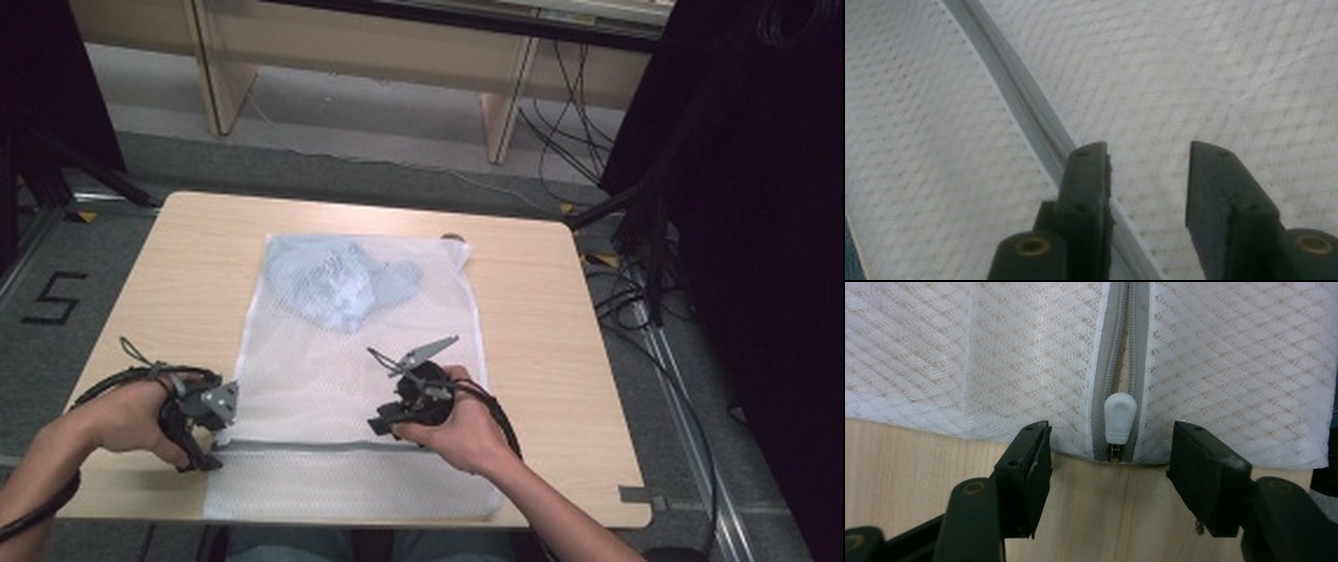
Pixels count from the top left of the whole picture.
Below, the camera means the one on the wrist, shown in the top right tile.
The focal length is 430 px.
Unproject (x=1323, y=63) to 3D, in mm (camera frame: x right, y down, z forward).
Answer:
(88, -29, 158)

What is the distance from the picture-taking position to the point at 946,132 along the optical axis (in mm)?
195

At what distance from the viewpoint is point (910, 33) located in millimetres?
222

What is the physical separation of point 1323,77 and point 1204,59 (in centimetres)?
4.6

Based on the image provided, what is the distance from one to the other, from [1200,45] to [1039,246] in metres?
0.13

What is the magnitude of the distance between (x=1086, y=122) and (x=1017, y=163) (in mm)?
33

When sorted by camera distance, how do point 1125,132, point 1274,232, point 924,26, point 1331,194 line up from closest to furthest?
point 1274,232
point 1331,194
point 1125,132
point 924,26

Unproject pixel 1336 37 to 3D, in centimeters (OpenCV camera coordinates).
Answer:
(9.4, -3.9, 15.9)

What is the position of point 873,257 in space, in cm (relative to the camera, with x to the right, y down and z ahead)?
(-9.2, 5.0, 18.3)

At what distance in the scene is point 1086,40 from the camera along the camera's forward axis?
0.19 metres

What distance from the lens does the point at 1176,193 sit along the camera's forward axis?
15.8 centimetres

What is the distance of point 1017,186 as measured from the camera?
176mm

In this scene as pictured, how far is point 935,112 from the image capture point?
201mm

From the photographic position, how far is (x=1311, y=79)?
158mm

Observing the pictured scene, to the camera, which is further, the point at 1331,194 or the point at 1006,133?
the point at 1006,133

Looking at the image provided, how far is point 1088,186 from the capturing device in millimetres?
83

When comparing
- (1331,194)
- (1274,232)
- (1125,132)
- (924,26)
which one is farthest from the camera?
(924,26)

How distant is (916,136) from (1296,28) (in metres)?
0.17

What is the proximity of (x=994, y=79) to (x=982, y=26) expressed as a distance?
3.2 cm

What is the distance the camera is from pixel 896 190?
191mm

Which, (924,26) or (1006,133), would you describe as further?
(924,26)

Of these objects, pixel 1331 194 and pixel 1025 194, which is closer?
pixel 1331 194

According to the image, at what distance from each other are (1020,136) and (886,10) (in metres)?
0.12
